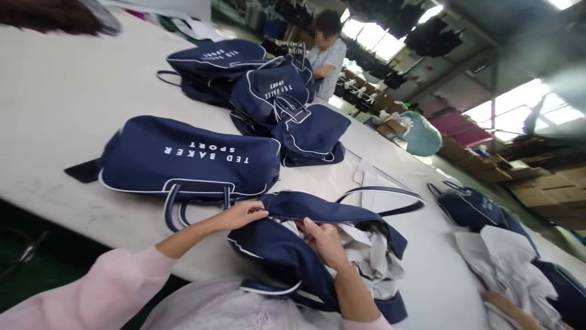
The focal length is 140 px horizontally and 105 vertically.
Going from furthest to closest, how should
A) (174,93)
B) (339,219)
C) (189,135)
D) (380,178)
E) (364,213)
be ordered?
(380,178), (174,93), (189,135), (364,213), (339,219)

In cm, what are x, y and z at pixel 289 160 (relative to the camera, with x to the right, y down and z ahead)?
(-2.0, -2.2, 70.7)

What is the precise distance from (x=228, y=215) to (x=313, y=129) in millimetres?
599

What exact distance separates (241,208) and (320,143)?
491 millimetres

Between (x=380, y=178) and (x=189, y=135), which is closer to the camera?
(x=189, y=135)

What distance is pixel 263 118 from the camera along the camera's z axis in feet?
1.949

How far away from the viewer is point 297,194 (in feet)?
1.116

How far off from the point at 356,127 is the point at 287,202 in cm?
134.4

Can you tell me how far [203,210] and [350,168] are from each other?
0.859 m

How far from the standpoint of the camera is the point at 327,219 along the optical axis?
0.306m

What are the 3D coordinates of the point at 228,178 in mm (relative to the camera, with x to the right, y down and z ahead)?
(-231, 72, 508)

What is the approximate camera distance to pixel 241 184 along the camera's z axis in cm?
52.3

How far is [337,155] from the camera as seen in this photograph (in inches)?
35.07

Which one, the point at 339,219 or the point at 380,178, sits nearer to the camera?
the point at 339,219

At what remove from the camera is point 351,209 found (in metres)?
0.350

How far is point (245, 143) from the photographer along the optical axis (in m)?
0.515

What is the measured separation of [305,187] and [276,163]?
0.288m

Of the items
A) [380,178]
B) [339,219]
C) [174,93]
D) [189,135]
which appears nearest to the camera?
[339,219]

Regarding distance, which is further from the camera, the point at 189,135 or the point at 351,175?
the point at 351,175

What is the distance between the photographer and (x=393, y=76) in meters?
1.934

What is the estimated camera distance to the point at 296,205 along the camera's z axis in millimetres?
320

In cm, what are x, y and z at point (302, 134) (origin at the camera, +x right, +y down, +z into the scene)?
(4.0, -17.7, 65.8)

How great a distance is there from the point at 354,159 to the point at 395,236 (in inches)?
29.16
